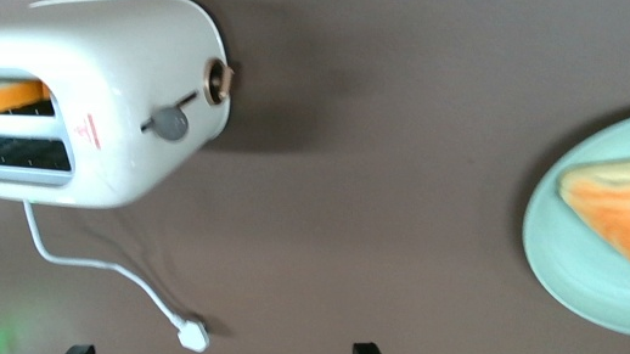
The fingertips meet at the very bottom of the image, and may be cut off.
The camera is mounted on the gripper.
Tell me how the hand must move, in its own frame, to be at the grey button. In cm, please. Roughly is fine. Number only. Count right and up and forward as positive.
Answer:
[-5, 7, 15]
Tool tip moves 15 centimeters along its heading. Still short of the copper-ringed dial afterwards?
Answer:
yes
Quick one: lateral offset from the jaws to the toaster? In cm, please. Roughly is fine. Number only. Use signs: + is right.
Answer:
-11
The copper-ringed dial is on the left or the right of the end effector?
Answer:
left
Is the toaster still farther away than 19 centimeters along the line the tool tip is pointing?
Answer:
no
